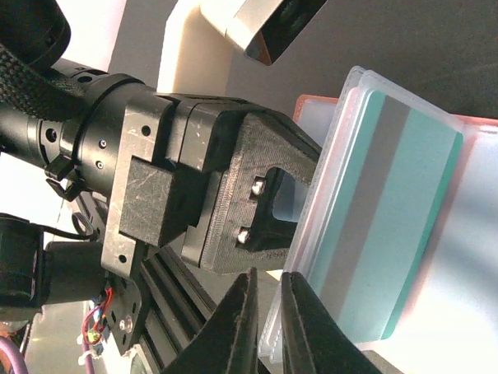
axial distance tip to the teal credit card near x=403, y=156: 0.027 m
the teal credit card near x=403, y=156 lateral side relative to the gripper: right
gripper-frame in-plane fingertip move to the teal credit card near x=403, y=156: right 0.044 m, up 0.032 m
